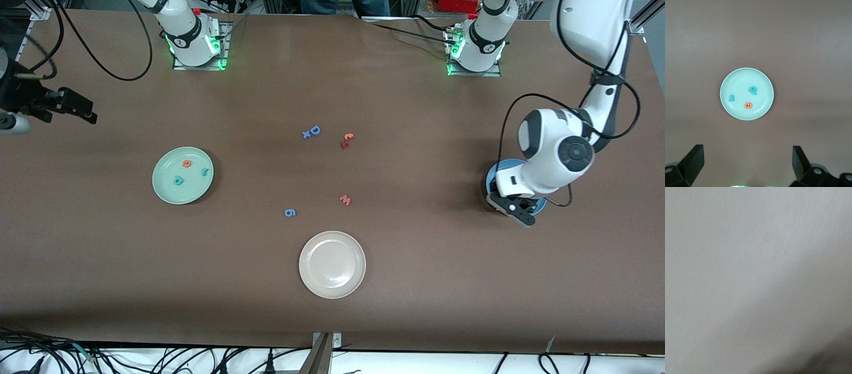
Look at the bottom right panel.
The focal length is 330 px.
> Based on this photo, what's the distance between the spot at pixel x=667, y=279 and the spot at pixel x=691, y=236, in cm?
3.6 cm
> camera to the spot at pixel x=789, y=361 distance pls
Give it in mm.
241 mm
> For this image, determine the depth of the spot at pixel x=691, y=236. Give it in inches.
9.8 in
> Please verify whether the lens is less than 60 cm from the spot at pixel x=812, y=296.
yes
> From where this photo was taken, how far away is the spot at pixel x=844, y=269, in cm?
22.6 cm
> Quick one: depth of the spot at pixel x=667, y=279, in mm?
257 mm
